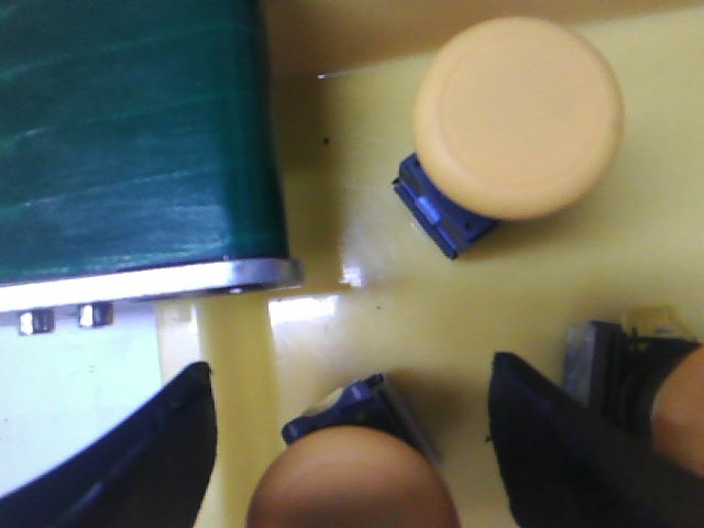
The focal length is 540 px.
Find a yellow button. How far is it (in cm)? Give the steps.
Position in the image: (519, 110)
Edges: (414, 118), (622, 118)
Apparent size = 622 - 414 = 208 px
Actual size ≈ 3.7 cm
Depth = focal length × actual size / apparent size = 540 × 3.7 / 208 = 9.6 cm
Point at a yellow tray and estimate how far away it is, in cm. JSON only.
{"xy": [382, 303], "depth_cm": 17.4}
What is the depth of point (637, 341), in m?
0.129
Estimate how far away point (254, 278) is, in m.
0.108
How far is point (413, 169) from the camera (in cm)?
14.0
